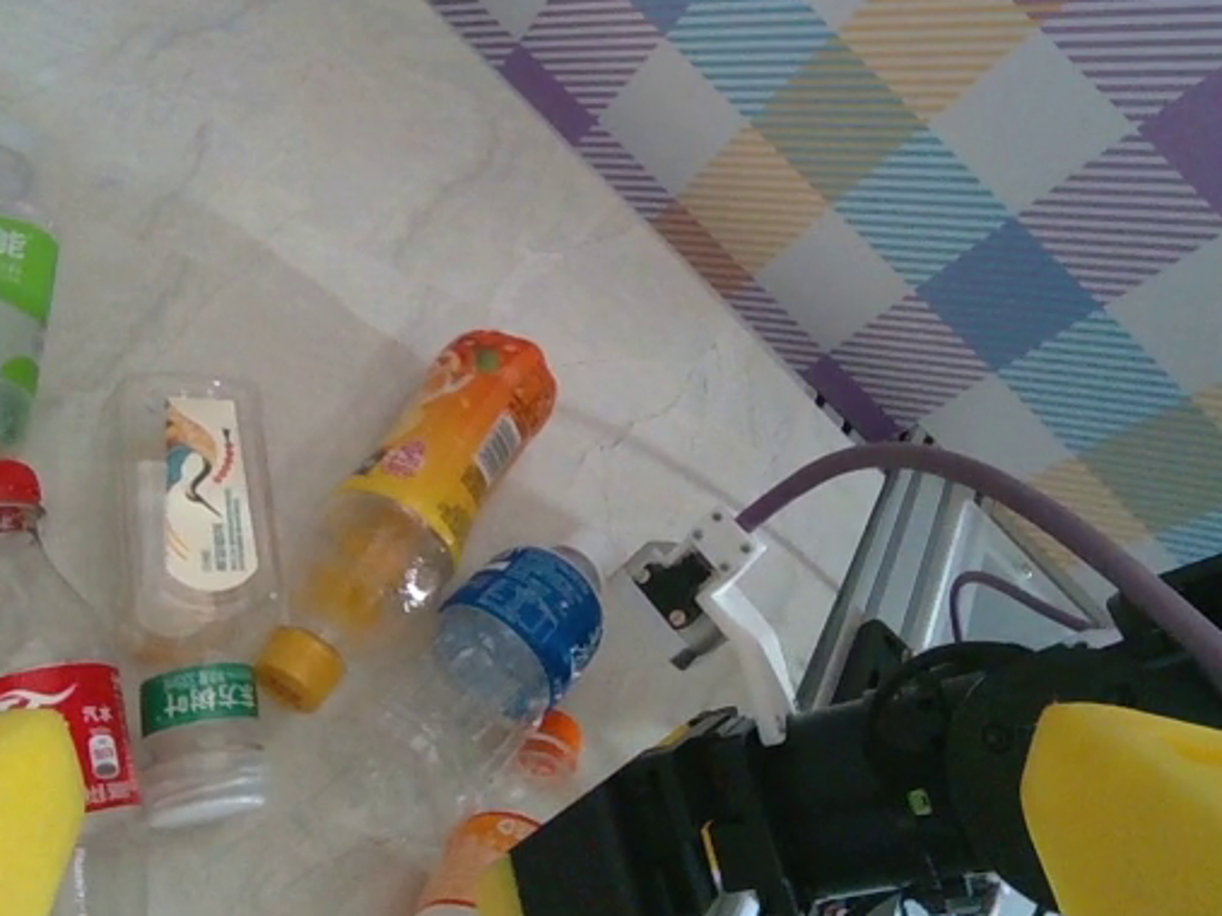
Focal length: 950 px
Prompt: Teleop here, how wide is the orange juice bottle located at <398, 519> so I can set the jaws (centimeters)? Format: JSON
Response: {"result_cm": 6}

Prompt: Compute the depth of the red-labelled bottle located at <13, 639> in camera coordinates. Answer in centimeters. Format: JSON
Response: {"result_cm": 30}

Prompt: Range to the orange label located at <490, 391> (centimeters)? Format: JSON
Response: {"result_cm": 44}

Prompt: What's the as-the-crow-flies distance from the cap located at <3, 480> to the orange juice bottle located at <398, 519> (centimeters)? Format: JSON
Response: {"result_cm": 14}

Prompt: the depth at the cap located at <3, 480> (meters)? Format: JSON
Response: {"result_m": 0.33}

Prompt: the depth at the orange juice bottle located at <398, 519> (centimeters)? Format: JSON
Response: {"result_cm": 39}

